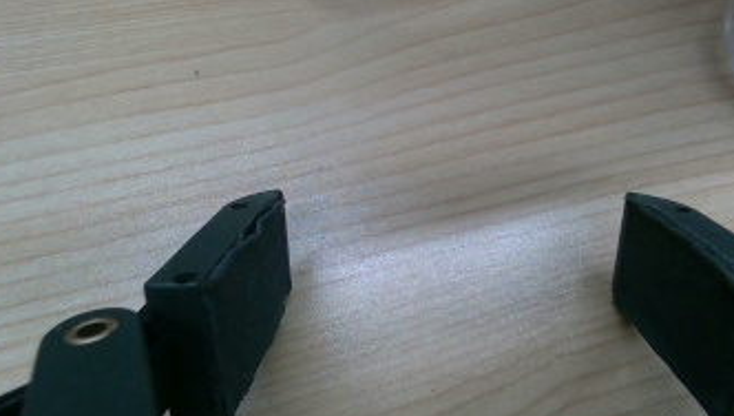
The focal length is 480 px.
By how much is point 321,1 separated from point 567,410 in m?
0.134

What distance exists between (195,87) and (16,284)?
0.065 m

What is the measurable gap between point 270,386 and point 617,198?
0.091 metres

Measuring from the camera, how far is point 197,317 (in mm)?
65

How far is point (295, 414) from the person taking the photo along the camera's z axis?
0.097 meters

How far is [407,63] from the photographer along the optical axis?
5.45 inches

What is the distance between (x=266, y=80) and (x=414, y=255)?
0.068 meters

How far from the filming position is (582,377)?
95mm

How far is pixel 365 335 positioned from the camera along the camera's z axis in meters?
0.103

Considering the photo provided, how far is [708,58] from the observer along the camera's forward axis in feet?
0.431

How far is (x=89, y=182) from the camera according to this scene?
0.127m

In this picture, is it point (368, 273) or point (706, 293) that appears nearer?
point (706, 293)

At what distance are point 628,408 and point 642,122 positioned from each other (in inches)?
2.89

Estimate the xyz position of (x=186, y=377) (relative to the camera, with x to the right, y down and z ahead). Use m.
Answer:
(-0.024, 0.023, 0.068)

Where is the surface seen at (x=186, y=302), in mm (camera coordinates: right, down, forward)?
(-23, 12, 65)

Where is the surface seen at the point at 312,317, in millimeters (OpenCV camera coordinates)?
(-12, 24, 106)

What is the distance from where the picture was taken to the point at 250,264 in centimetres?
7.8

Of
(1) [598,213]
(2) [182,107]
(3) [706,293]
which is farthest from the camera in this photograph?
(2) [182,107]

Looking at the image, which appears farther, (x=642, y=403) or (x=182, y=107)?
(x=182, y=107)

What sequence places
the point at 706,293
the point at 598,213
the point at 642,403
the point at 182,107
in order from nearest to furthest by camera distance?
the point at 706,293 → the point at 642,403 → the point at 598,213 → the point at 182,107

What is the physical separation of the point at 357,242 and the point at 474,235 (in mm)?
28

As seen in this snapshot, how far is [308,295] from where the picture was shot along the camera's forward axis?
10.9cm

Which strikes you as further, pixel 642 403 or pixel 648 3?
pixel 648 3
